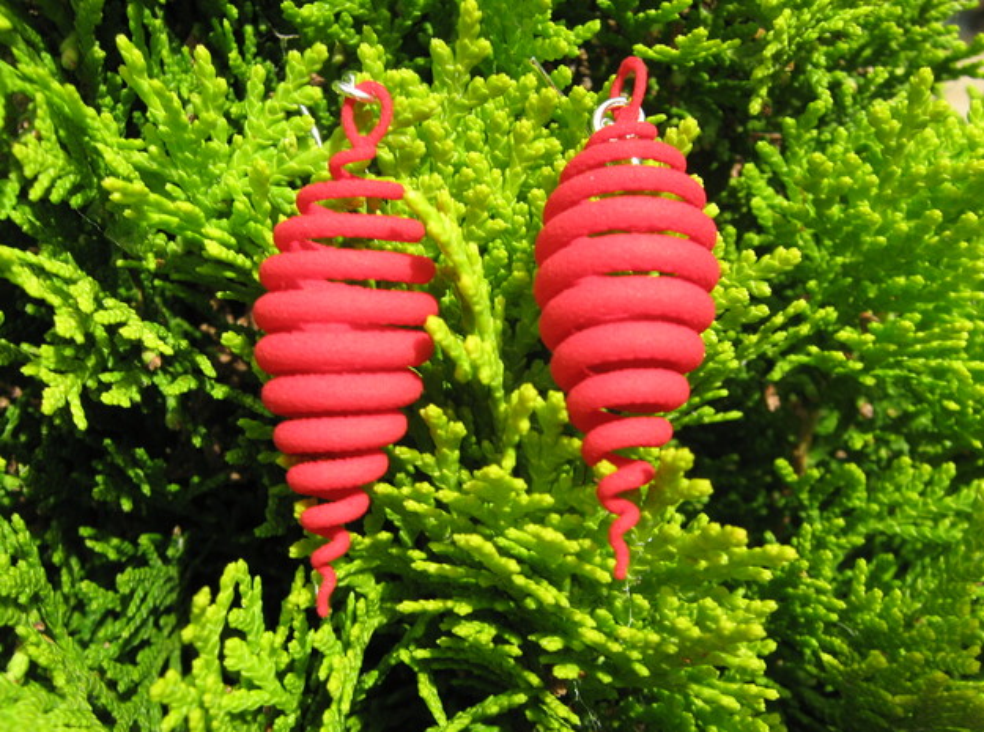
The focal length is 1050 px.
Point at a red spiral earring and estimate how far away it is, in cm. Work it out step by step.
Pixel: (344, 337)
Edge pixels: (325, 611), (362, 82)
Size in the image = √((362 − 325)² + (611 − 82)²) = 530 px
Physical size ≈ 5.4 cm
Distance = focal length × physical size / size in the image = 1050 × 5.4 / 530 = 10.7 cm
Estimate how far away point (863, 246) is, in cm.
14.1
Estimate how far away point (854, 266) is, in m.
0.144
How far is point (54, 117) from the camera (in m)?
0.127
